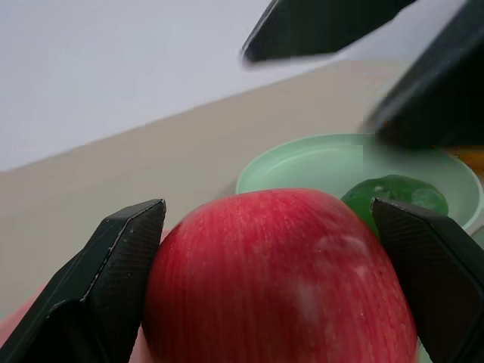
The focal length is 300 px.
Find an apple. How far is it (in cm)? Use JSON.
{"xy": [268, 276], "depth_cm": 6.6}
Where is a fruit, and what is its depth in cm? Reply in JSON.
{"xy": [398, 188], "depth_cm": 20.2}
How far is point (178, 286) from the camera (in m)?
0.070
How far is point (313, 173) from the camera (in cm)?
31.4
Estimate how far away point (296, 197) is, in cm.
8.9
